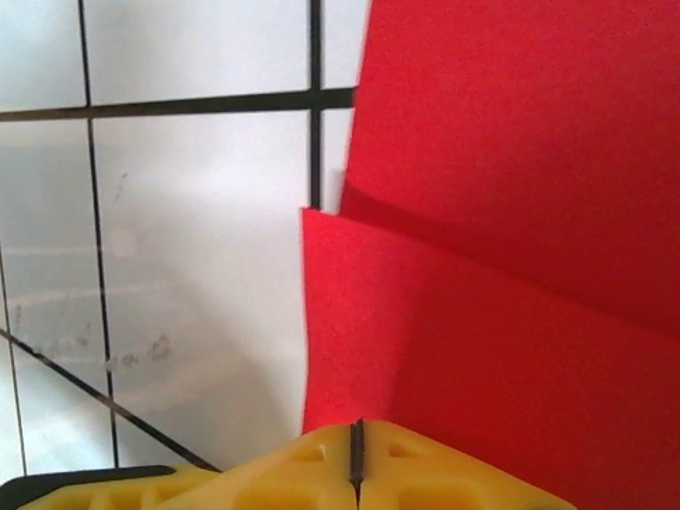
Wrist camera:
<question>what is distance of pixel (492, 6) to the camera</question>
<answer>84 mm</answer>
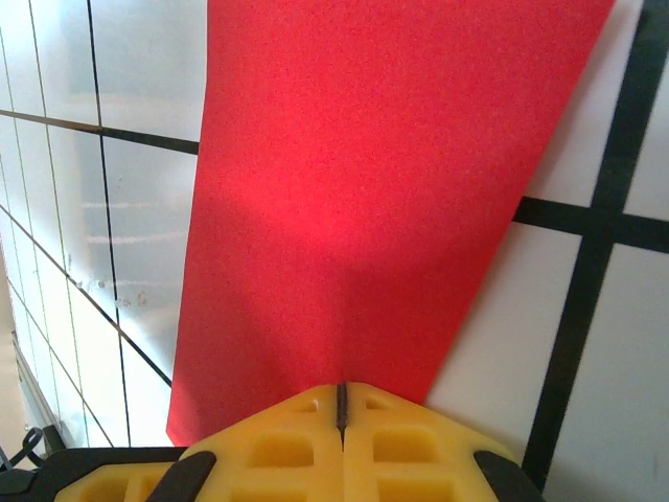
<question>what is distance of pixel (41, 76) to the camera</question>
<answer>242 mm</answer>
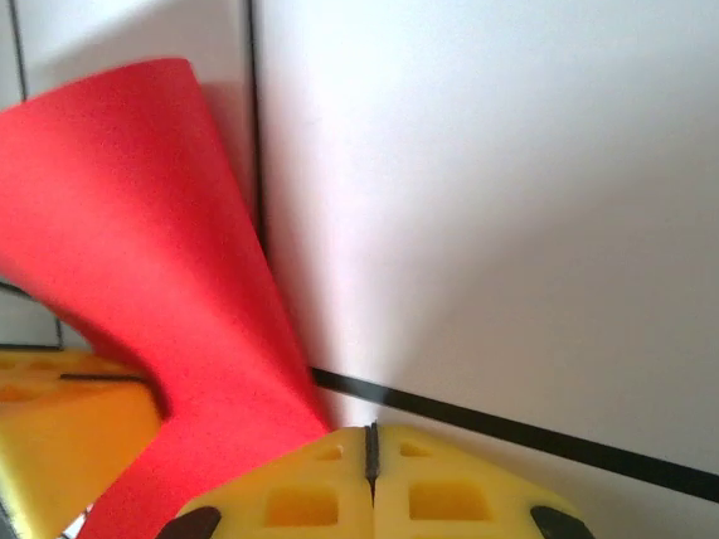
<question>what is distance of pixel (601, 38) to the camera</question>
<answer>63 mm</answer>
